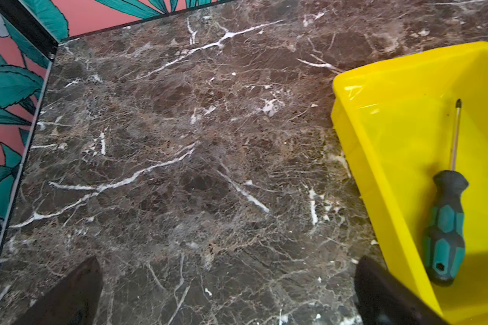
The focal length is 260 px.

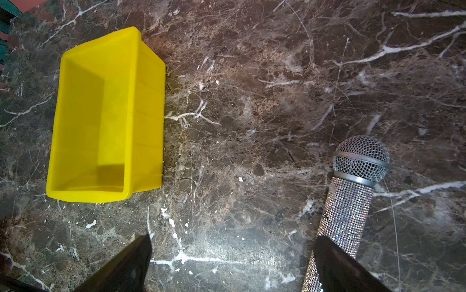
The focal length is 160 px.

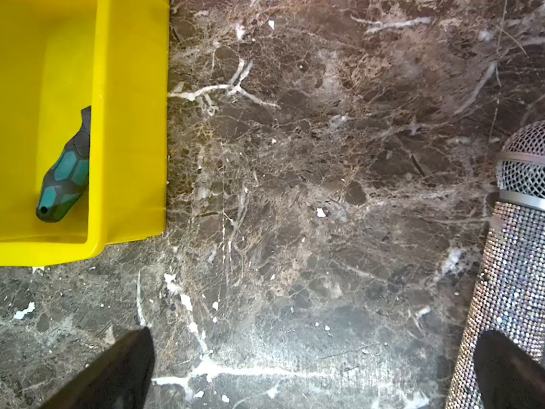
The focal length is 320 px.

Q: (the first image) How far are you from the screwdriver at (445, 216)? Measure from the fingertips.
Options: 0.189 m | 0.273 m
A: 0.273 m
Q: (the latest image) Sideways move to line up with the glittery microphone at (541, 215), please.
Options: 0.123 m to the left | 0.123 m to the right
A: 0.123 m to the right
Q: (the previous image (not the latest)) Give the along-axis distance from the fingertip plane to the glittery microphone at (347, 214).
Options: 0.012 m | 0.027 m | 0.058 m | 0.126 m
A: 0.058 m
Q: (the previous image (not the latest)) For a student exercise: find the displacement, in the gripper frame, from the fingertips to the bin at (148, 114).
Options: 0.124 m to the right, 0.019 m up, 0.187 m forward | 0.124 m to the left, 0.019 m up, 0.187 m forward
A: 0.124 m to the left, 0.019 m up, 0.187 m forward
